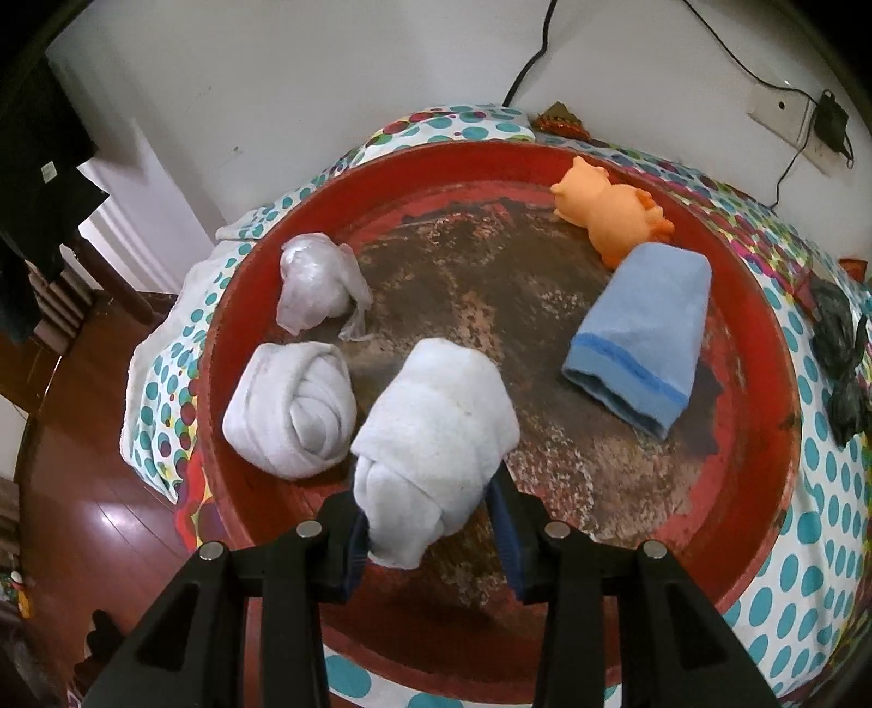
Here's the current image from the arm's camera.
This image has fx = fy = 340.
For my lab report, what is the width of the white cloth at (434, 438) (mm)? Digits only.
41
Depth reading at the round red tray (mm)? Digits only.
202
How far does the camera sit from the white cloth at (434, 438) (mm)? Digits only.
91
